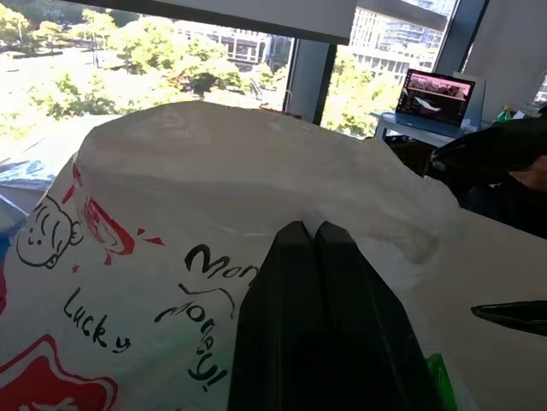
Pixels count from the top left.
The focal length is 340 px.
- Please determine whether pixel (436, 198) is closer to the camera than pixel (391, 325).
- No
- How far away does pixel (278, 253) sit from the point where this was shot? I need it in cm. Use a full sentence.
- The distance between the lens and pixel (278, 253) is 7.8 cm.
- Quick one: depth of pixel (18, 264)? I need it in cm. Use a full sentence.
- Seen from the camera, pixel (18, 264) lies at a depth of 14.4 cm.
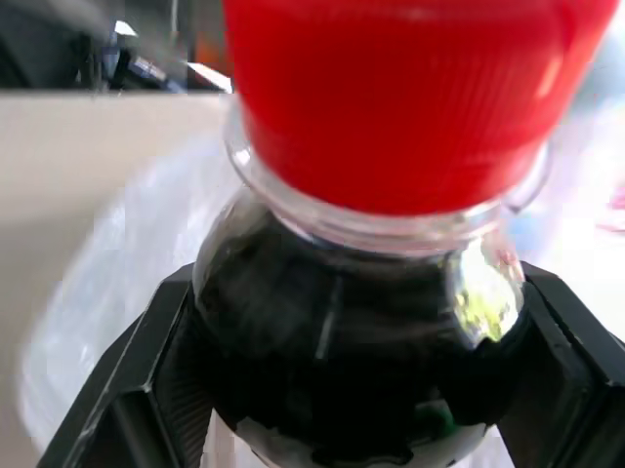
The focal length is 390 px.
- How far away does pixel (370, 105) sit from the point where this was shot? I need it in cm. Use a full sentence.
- The distance between the lens and pixel (370, 105) is 5.2 cm.
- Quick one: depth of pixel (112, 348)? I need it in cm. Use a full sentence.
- Seen from the camera, pixel (112, 348) lies at a depth of 7.2 cm.
